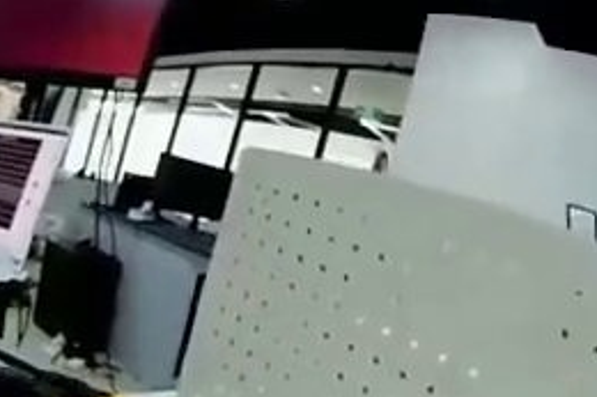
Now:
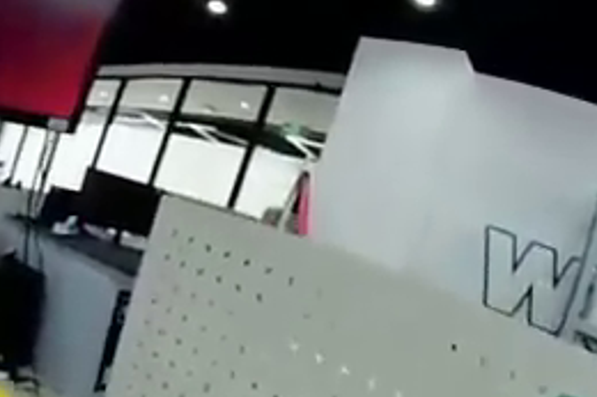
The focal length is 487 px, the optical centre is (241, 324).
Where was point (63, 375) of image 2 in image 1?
[140, 361]
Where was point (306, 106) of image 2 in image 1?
[379, 88]
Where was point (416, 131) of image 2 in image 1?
[493, 108]
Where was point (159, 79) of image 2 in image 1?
[228, 66]
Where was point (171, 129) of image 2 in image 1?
[243, 117]
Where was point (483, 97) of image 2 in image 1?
[557, 71]
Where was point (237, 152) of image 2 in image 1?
[312, 137]
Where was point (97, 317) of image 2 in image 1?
[175, 303]
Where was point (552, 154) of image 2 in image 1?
out of view
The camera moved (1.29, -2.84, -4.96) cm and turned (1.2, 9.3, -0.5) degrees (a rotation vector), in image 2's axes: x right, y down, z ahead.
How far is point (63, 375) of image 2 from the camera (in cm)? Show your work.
Match in image 1: (140, 361)
Lens distortion: too large to triangulate
Depth by eye ≈ 240.2 cm
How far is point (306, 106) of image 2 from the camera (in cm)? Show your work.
Match in image 1: (379, 88)
Lens distortion: too large to triangulate
Depth by eye ≈ 365.9 cm
